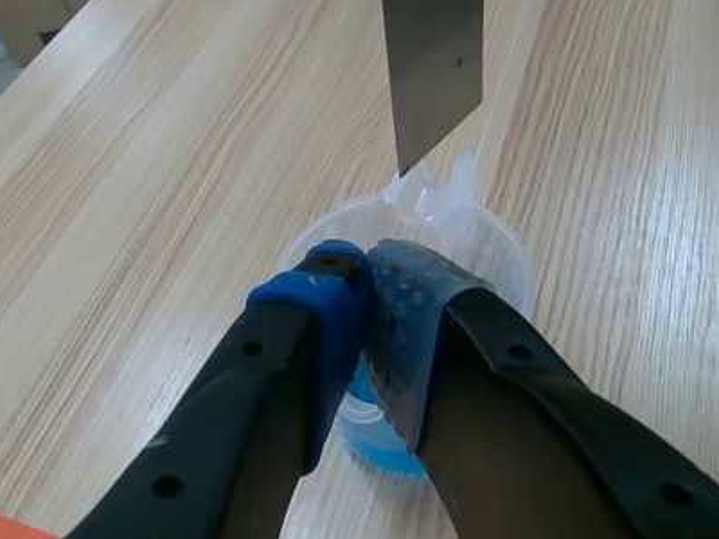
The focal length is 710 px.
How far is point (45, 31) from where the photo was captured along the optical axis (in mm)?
2062

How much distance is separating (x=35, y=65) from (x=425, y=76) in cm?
47.9

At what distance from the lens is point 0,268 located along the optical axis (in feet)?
1.360

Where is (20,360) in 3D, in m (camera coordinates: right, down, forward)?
(-0.183, 0.049, 0.365)

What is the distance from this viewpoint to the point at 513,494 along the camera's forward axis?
0.087 meters

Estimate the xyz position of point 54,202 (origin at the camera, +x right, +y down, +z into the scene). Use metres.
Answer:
(-0.200, -0.044, 0.449)

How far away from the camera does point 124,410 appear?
336mm

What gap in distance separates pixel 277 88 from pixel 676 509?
463mm

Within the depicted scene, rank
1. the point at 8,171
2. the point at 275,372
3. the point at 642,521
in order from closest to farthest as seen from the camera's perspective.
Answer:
the point at 642,521, the point at 275,372, the point at 8,171

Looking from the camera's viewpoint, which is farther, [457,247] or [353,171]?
[353,171]

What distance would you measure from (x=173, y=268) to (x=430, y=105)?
0.727 ft

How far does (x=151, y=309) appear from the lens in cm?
37.6

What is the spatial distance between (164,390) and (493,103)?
263 millimetres

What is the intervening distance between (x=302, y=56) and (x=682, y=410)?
1.144ft

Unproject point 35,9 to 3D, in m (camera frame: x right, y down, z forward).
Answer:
(-0.957, -0.769, 2.013)

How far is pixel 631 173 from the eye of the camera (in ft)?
1.286

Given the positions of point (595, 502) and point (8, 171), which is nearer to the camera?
point (595, 502)

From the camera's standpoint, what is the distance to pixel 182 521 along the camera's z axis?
0.063m

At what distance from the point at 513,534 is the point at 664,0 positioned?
0.491 meters

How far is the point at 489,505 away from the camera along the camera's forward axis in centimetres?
9.3

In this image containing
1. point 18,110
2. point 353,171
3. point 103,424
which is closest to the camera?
point 103,424

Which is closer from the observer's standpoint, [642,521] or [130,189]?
[642,521]

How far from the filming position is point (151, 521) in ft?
0.203
